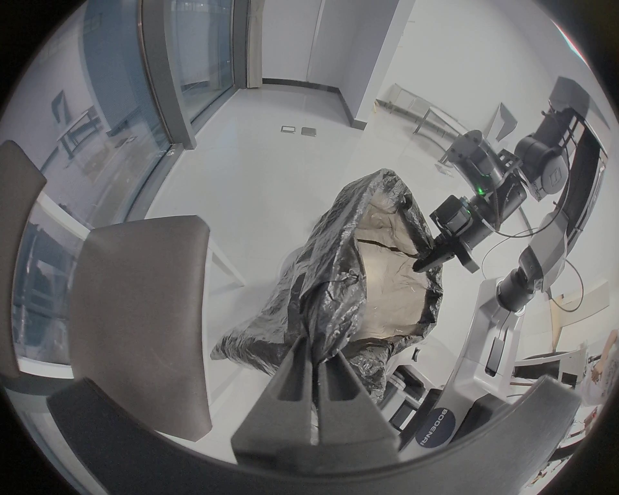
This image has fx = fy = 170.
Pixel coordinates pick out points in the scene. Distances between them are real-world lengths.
Prompt: How far is it from the spot at column 231, row 227 over to the spot at column 336, row 160?
Response: 83.6 centimeters.

Prompt: Please determine how far apart the spot at column 324, row 167 and the spot at column 191, row 194 are.
Response: 83.2 centimeters.

Prompt: Report the depth value at the spot at column 336, row 160.
Response: 108.9 centimeters.

Prompt: Work out how far the spot at column 231, row 227 is from the camera's viewpoint.
Response: 75.0 centimeters.

Prompt: Measure how far the spot at column 228, row 144 and the spot at column 227, row 145 are from each other.
Response: 2.1 centimeters.

Prompt: How far does the camera sit from the spot at column 324, row 167?
Response: 103.2 centimeters.

Prompt: How far into the scene is the spot at column 228, row 144, counting from the camera?
Response: 101.0 centimeters.

Prompt: How far is the spot at column 388, row 122 from me, looking through this camera?
Response: 166.2 centimeters.

